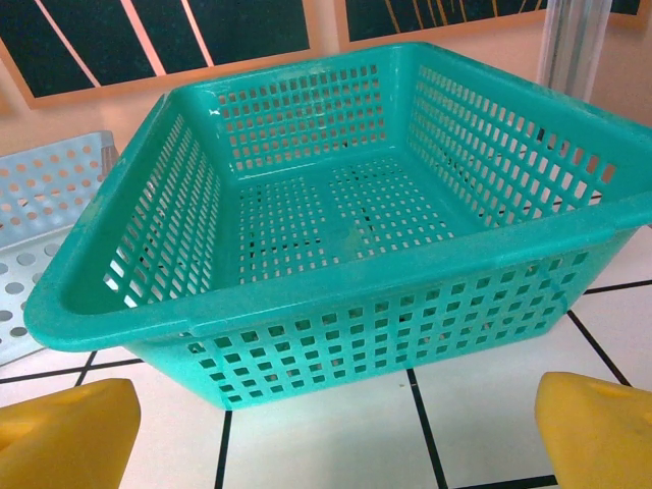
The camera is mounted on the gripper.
**Question:** Tell me whether the teal basket at (336, 280) has to head closer to the camera or farther from the camera to reach the pale blue basket at (41, 204).
**Answer:** Farther

**Question:** Move the pale blue basket at (41, 204), not the camera: which way, horizontally, gets it centred in the image?
**Answer:** Right

**Question:** Locate the pale blue basket at (41, 204) first; is the teal basket at (336, 280) on its left or right side in the image?
**Answer:** Right

**Question:** To drag the pale blue basket at (41, 204) across to the teal basket at (336, 280), does it go up or down in the image?
**Answer:** Down

